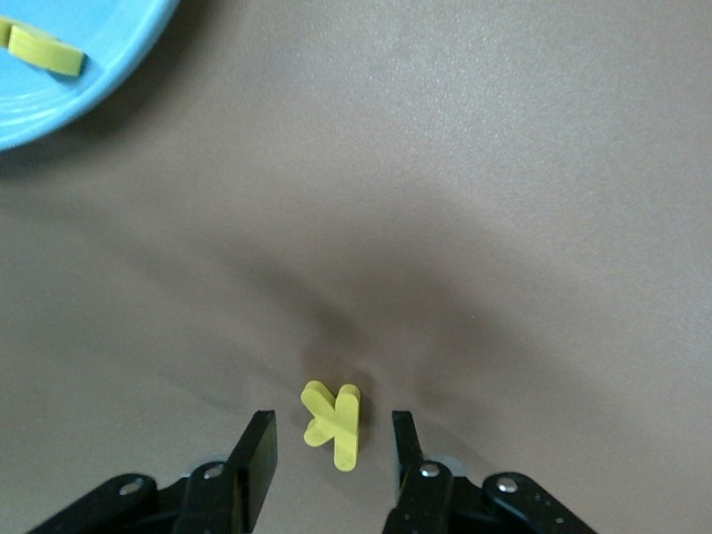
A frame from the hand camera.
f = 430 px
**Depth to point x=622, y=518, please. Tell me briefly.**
Somewhere near 16.7 cm.

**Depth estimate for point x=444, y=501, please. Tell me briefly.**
10.2 cm or so.

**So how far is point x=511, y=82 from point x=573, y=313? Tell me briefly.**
About 8.1 cm, straight-line.

